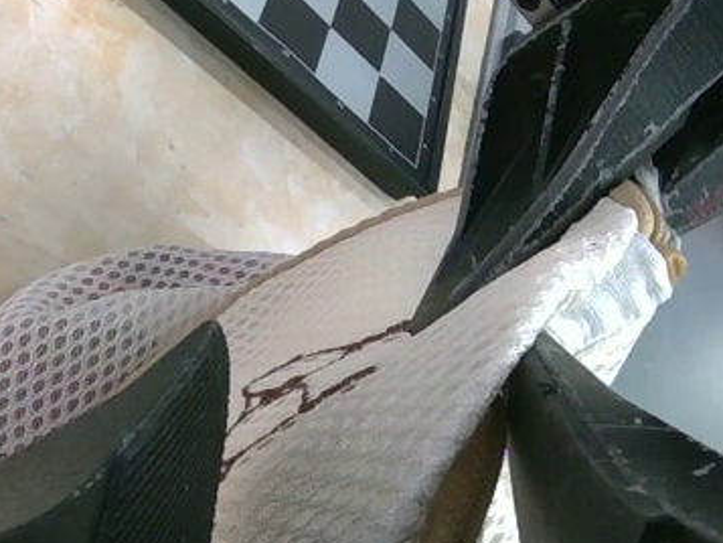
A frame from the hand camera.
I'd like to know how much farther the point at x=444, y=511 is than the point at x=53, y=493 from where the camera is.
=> Close to 4.9 cm.
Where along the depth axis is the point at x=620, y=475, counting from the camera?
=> 8.5 cm, roughly.
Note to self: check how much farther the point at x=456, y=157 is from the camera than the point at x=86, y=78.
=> 17.0 cm more distance.
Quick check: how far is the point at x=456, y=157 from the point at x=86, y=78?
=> Estimated: 23.1 cm.
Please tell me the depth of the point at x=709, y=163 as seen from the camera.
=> 16.1 cm, roughly.
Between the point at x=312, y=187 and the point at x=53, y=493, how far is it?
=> roughly 32.7 cm
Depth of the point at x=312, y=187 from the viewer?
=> Somewhere near 40.0 cm.
